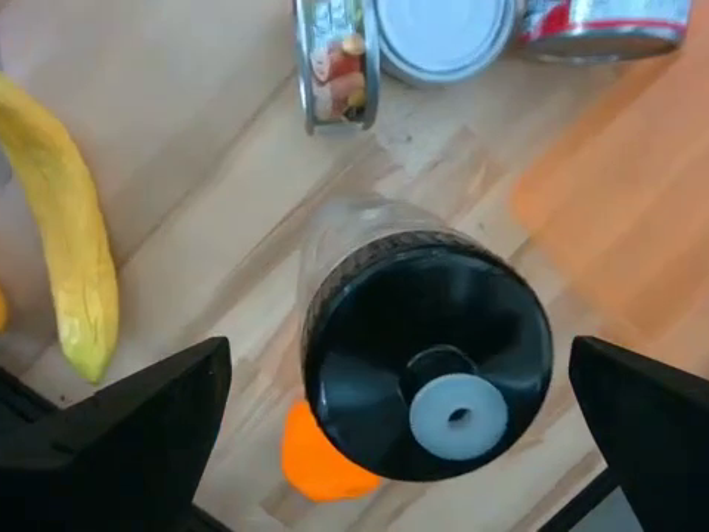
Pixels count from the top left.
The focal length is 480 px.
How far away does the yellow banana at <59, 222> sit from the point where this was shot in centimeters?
28.1
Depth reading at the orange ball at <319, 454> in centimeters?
29.4
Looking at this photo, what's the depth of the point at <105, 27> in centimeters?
28.3
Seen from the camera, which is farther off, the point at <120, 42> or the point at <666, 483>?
point at <120, 42>
